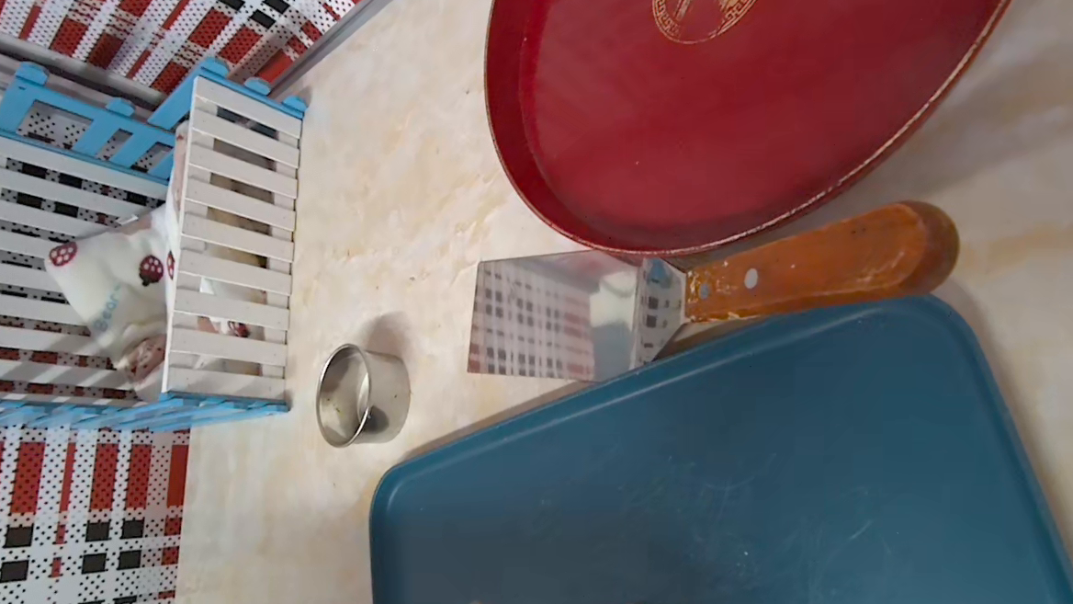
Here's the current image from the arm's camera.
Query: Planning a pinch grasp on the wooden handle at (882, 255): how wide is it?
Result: 2.3 cm.
